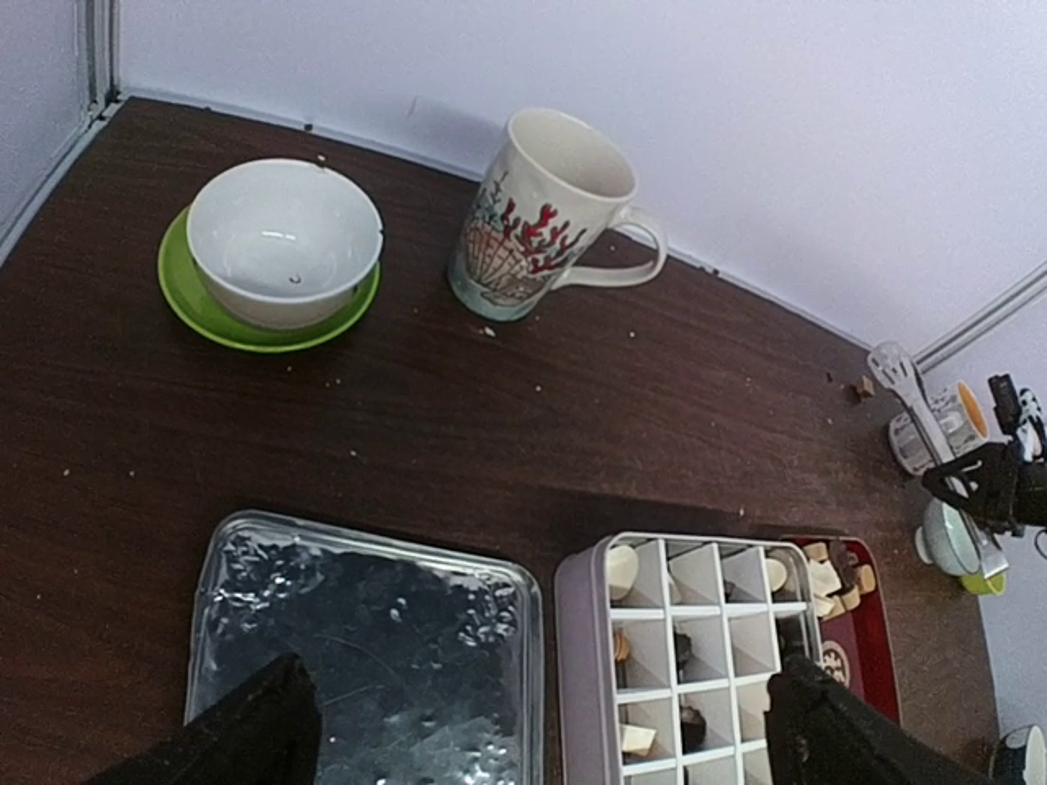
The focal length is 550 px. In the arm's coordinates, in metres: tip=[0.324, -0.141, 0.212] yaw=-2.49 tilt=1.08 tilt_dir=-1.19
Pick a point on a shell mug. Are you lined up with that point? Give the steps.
Shell mug: pixel (558, 187)
Spot straight below the gripper: (365, 707)
Error right in the image ~ 0.037 m
Error up in the image ~ 0.261 m
Image right, in the arm's axes = (cos(yaw), sin(yaw)) = (cos(-2.49), sin(-2.49)) = (-0.795, -0.606)
Image up, in the arm's axes = (-sin(yaw), cos(yaw)) = (0.606, -0.795)
Move = error right * image right + error up * image up = 0.037 * (-0.795, -0.606) + 0.261 * (0.606, -0.795) = (0.129, -0.230) m
Target = tip + move = (0.324, -0.141) + (0.129, -0.230) = (0.453, -0.371) m
Length of the move = sqrt(0.129**2 + (-0.230)**2) = 0.264 m
Lined up (within 0.02 m)? 0.264 >= 0.02, so no
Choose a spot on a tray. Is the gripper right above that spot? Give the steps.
Tray: pixel (416, 638)
Spot straight below the gripper: (365, 707)
Error right in the image ~ 0.024 m
Error up in the image ~ 0.041 m
Image right, in the arm's axes = (cos(yaw), sin(yaw)) = (cos(-2.49), sin(-2.49)) = (-0.795, -0.606)
Image up, in the arm's axes = (-sin(yaw), cos(yaw)) = (0.606, -0.795)
Move = error right * image right + error up * image up = 0.024 * (-0.795, -0.606) + 0.041 * (0.606, -0.795) = (0.006, -0.047) m
Target = tip + move = (0.324, -0.141) + (0.006, -0.047) = (0.330, -0.188) m
Length of the move = sqrt(0.006**2 + (-0.047)**2) = 0.047 m
Lined up (within 0.02 m)? 0.047 >= 0.02, so no
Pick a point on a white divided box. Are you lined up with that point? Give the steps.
White divided box: pixel (704, 589)
Spot straight below the gripper: (365, 707)
Error right in the image ~ 0.195 m
Error up in the image ~ 0.080 m
Image right, in the arm's axes = (cos(yaw), sin(yaw)) = (cos(-2.49), sin(-2.49)) = (-0.795, -0.606)
Image up, in the arm's axes = (-sin(yaw), cos(yaw)) = (0.606, -0.795)
Move = error right * image right + error up * image up = 0.195 * (-0.795, -0.606) + 0.080 * (0.606, -0.795) = (-0.107, -0.182) m
Target = tip + move = (0.324, -0.141) + (-0.107, -0.182) = (0.217, -0.323) m
Length of the move = sqrt((-0.107)**2 + (-0.182)**2) = 0.211 m
Lined up (within 0.02 m)? 0.211 >= 0.02, so no
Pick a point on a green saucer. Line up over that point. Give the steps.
Green saucer: pixel (187, 295)
Spot straight below the gripper: (365, 707)
Error right in the image ~ -0.155 m
Error up in the image ~ 0.205 m
Image right, in the arm's axes = (cos(yaw), sin(yaw)) = (cos(-2.49), sin(-2.49)) = (-0.795, -0.606)
Image up, in the arm's axes = (-sin(yaw), cos(yaw)) = (0.606, -0.795)
Move = error right * image right + error up * image up = -0.155 * (-0.795, -0.606) + 0.205 * (0.606, -0.795) = (0.247, -0.069) m
Target = tip + move = (0.324, -0.141) + (0.247, -0.069) = (0.571, -0.210) m
Length of the move = sqrt(0.247**2 + (-0.069)**2) = 0.256 m
Lined up before the move (within 0.02 m)? 0.256 >= 0.02, so no
